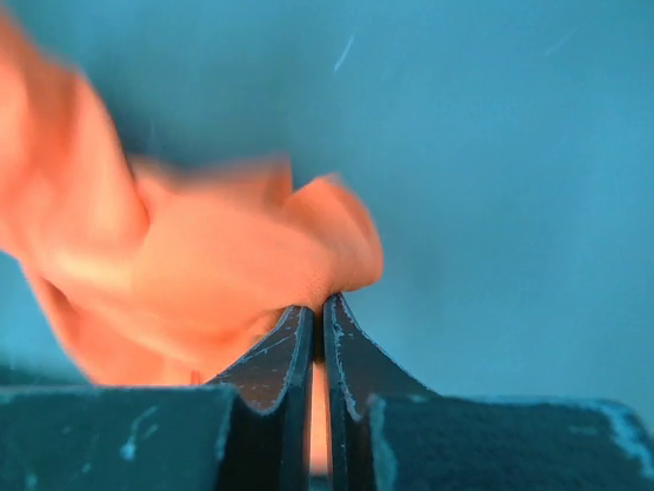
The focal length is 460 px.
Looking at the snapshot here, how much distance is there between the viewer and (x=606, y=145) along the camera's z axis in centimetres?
33.8

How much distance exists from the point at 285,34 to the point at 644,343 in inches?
14.50

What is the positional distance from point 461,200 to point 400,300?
90 millimetres

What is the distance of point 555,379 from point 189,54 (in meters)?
0.400

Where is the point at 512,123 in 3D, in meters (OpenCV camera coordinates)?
(0.143, -0.095, 0.352)

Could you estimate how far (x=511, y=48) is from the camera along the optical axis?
0.356 metres

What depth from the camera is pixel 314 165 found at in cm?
37.7

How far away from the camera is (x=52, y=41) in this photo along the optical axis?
435 mm

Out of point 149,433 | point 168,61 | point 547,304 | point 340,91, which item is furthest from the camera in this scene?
point 168,61

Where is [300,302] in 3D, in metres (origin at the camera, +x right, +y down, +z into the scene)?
(-0.008, 0.016, 0.135)

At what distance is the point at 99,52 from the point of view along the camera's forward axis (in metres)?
0.424

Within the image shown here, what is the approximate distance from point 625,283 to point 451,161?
0.153 m

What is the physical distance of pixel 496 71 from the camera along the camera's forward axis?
14.06 inches

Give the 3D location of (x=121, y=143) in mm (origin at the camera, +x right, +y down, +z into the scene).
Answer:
(-182, -91, 408)

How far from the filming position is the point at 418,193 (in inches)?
14.16

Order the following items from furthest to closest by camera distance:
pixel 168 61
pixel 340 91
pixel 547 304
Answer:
pixel 168 61 → pixel 340 91 → pixel 547 304

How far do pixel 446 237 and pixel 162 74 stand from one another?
286 mm

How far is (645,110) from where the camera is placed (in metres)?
0.335

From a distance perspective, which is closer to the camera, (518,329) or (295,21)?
(518,329)

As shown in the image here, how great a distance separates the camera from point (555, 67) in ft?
1.146

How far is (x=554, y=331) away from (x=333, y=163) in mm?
210

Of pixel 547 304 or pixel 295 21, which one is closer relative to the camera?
pixel 547 304
